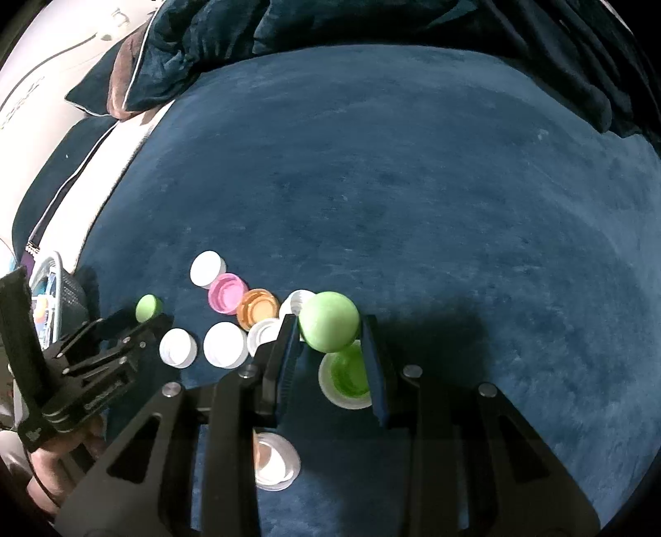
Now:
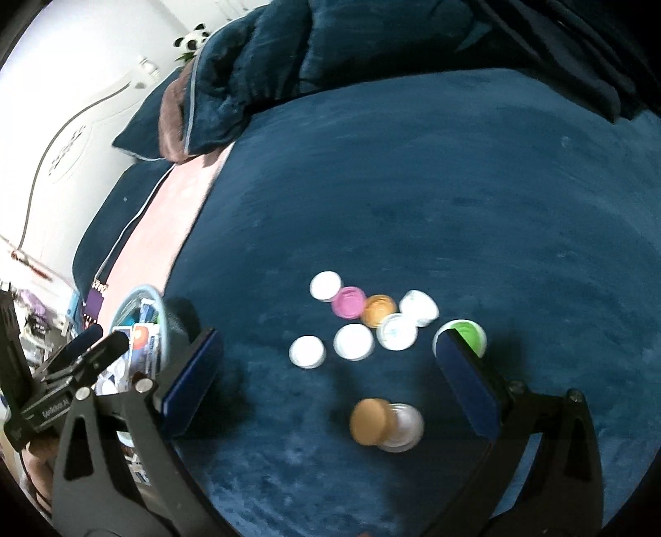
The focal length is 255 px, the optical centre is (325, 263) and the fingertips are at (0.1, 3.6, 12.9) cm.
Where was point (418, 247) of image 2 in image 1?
[322, 232]
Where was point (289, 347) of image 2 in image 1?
[161, 339]
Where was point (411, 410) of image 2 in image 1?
[279, 445]
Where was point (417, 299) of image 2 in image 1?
[301, 303]
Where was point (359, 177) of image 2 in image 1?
[275, 142]
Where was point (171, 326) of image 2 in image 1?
[66, 300]
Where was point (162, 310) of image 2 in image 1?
[59, 281]
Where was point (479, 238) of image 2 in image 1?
[405, 229]
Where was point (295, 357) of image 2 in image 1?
[163, 352]
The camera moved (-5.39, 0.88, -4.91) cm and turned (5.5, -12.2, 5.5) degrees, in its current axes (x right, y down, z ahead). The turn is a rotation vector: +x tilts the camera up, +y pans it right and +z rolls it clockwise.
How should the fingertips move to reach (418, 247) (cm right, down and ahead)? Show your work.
In image 1: (322, 232)
Lens distortion: too large to triangulate
Estimated depth ≈ 23.2 cm
Right of the camera ≈ 8.8 cm
Down from the camera ≈ -1.5 cm
From the fingertips = (right, down, depth) - fingertips = (8.8, -1.5, 23.2) - (0.1, 3.6, 12.9) = (8.7, -5.1, 10.3) cm
If I closed now, would that point be between the fingertips? no
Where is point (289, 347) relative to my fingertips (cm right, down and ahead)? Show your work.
In image 1: (161, 339)
Lens distortion: too large to triangulate
Estimated depth ≈ 24.7 cm
Right of the camera ≈ -3.6 cm
Down from the camera ≈ 8.5 cm
From the fingertips = (right, down, depth) - fingertips = (-3.6, 8.5, 24.7) - (0.1, 3.6, 12.9) = (-3.7, 4.9, 11.8) cm
If I closed now, would that point be between the fingertips? no
